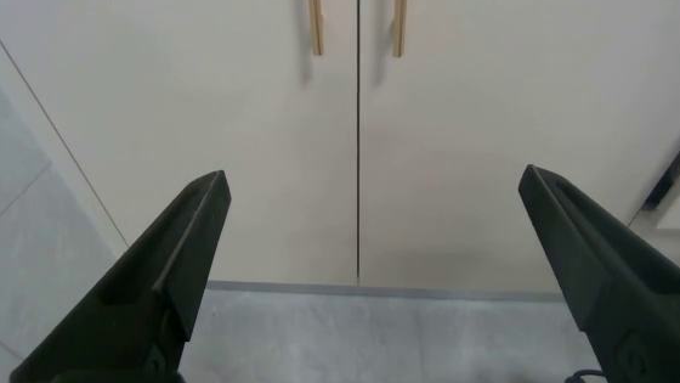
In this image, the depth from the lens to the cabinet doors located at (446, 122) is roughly 44.4 centimeters.
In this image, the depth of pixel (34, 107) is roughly 47.7 centimeters.
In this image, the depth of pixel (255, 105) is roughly 44.6 centimeters.
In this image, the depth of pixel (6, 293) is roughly 49.2 centimeters.
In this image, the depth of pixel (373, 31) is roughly 38.2 centimeters.
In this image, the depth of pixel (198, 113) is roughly 46.0 centimeters.
